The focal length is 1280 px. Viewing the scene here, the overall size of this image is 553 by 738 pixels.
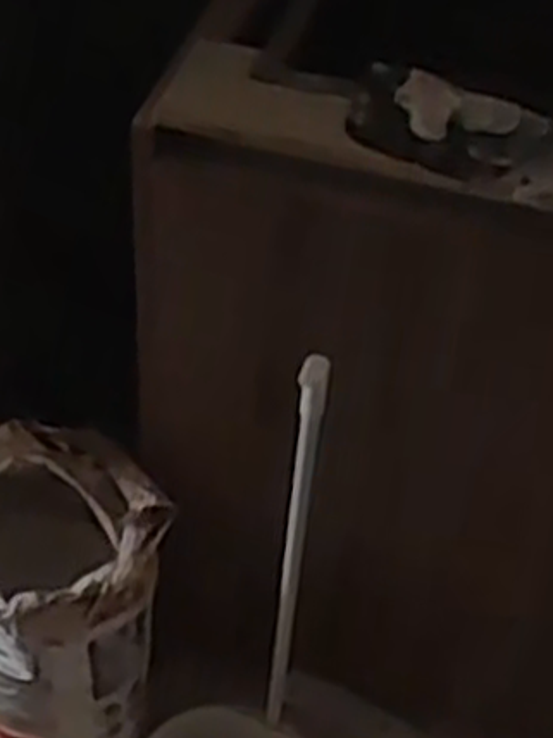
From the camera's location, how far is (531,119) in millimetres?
977

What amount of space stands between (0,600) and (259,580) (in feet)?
1.131

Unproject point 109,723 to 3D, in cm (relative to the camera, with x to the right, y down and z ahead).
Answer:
(-17.9, 38.1, 135.0)

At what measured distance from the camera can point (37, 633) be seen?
122.9 cm

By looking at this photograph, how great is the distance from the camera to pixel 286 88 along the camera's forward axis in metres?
0.994

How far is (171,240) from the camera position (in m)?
1.115

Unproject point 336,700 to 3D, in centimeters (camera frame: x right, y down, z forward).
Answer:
(7.0, 38.6, 148.2)

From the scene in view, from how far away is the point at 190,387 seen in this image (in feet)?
4.259

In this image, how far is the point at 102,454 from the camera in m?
1.279

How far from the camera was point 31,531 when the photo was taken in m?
1.381

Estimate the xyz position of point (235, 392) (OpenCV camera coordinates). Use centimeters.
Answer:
(-4.2, 2.4, 129.2)

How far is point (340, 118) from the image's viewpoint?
0.963 m

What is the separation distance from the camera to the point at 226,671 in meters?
1.488

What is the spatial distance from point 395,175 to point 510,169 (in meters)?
0.082
